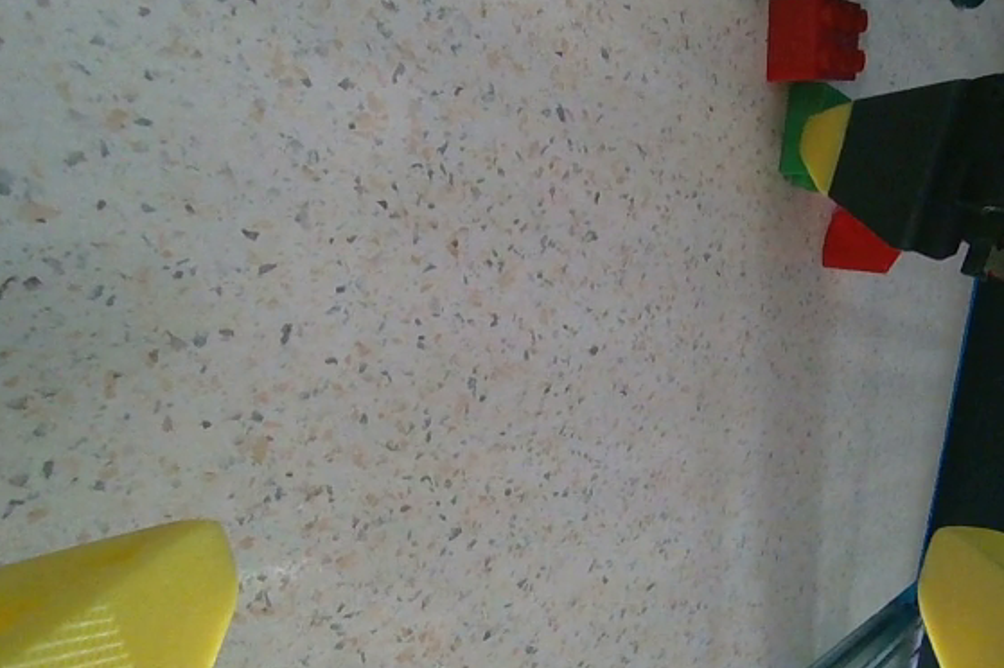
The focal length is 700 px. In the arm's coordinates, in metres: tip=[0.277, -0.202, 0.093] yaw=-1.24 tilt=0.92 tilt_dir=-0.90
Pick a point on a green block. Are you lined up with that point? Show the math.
Green block: pixel (810, 97)
Spot straight below the gripper: (271, 420)
Error right in the image ≈ 0.237 m
Error up in the image ≈ 0.078 m
Image right, in the arm's axes = (cos(yaw), sin(yaw)) = (cos(-1.24), sin(-1.24)) = (0.325, -0.946)
Image up, in the arm's axes = (-sin(yaw), cos(yaw)) = (0.946, 0.325)
Move = error right · image right + error up · image up = 0.237 · (0.325, -0.946) + 0.078 · (0.946, 0.325) = (0.151, -0.199) m
New position = tip + move = (0.277, -0.202) + (0.151, -0.199) = (0.428, -0.401) m
Length of the move = √(0.151² + (-0.199)²) = 0.250 m
Lined up (within 0.02 m)? 0.250 ≥ 0.02, so no
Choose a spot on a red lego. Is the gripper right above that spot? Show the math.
Red lego: pixel (814, 27)
Spot straight below the gripper: (271, 420)
Error right in the image ≈ 0.213 m
Error up in the image ≈ 0.102 m
Image right, in the arm's axes = (cos(yaw), sin(yaw)) = (cos(-1.24), sin(-1.24)) = (0.325, -0.946)
Image up, in the arm's axes = (-sin(yaw), cos(yaw)) = (0.946, 0.325)
Move = error right · image right + error up · image up = 0.213 · (0.325, -0.946) + 0.102 · (0.946, 0.325) = (0.166, -0.168) m
New position = tip + move = (0.277, -0.202) + (0.166, -0.168) = (0.443, -0.370) m
Length of the move = √(0.166² + (-0.168)²) = 0.236 m
Lined up (within 0.02 m)? 0.236 ≥ 0.02, so no
